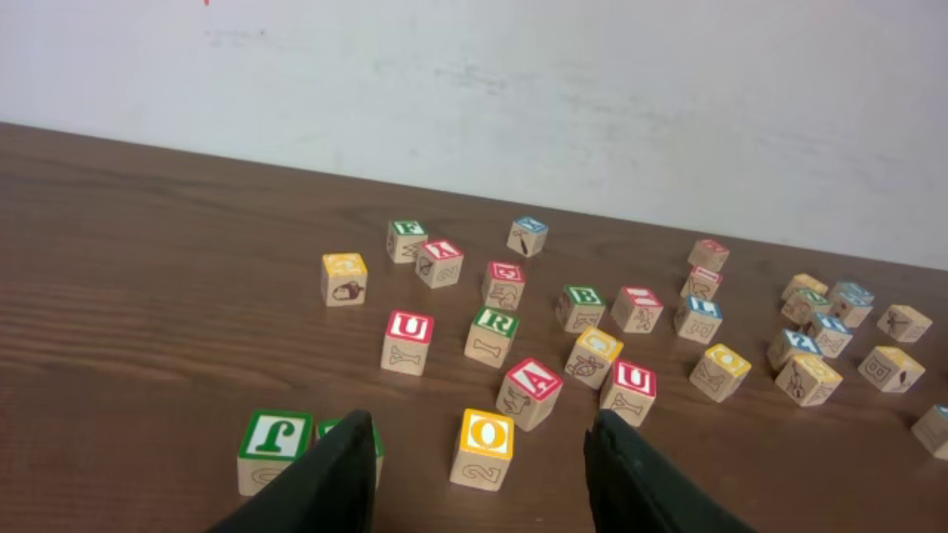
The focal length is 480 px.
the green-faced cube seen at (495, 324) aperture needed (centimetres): 3.1
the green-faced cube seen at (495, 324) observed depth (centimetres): 35.3
